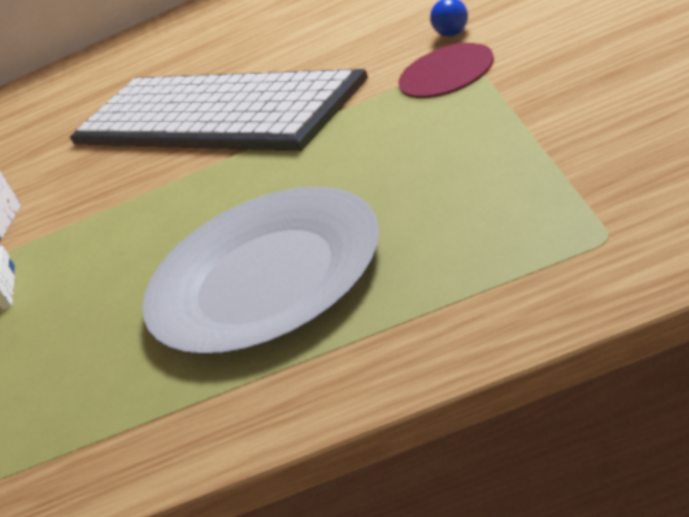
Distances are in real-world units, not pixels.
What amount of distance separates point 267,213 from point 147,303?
138mm

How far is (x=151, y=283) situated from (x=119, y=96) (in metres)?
0.440

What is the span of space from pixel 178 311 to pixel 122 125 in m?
0.403

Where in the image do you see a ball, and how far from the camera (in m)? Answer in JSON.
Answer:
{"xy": [448, 17], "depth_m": 1.048}

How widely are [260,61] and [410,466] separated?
0.649m

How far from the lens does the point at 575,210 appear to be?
0.770 m

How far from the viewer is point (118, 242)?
0.973m

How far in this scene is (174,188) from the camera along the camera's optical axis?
1.021m

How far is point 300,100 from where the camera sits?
104.1 centimetres

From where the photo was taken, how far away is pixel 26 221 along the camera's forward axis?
1084 mm

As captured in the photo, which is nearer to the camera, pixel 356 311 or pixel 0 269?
pixel 356 311

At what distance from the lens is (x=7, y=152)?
4.136 ft

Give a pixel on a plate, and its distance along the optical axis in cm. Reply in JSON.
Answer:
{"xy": [260, 269], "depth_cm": 84.3}

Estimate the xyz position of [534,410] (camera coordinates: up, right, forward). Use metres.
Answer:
(-0.223, 0.277, 1.512)

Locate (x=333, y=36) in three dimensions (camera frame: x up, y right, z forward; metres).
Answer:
(0.258, -0.013, 1.185)

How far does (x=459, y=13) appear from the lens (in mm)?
1049

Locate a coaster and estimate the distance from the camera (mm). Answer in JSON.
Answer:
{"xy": [445, 70], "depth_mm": 1009}

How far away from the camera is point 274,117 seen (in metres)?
1.030

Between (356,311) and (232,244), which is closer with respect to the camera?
(356,311)
